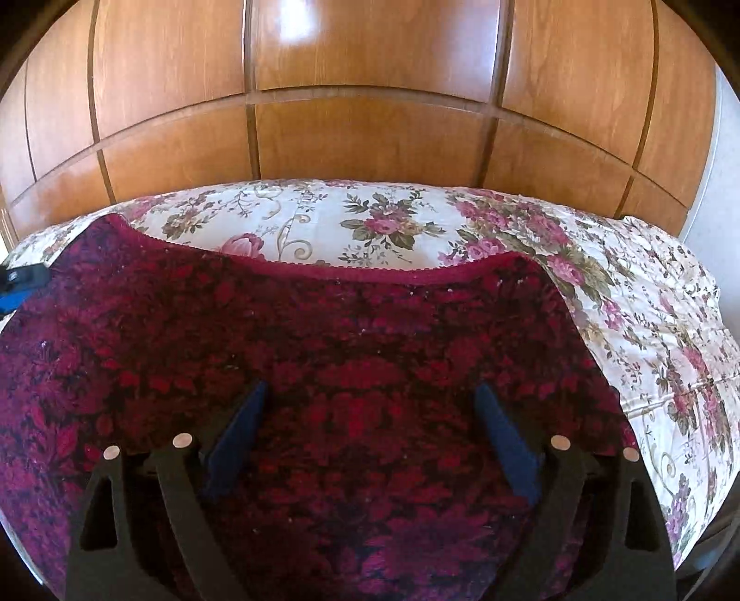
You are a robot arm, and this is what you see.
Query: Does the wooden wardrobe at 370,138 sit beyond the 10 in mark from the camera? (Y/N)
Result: Y
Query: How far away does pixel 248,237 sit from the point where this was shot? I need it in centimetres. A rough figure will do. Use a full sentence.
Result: From where the picture was taken, pixel 248,237 is about 25 cm away.
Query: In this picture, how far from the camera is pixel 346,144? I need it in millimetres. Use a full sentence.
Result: Pixel 346,144 has a depth from the camera of 374 mm.
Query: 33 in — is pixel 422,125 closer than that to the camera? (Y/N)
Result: Y
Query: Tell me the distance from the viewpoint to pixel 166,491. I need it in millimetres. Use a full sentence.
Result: The distance between the lens and pixel 166,491 is 44 mm.
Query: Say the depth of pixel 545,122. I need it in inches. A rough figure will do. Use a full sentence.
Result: In camera coordinates, pixel 545,122 has a depth of 13 in.
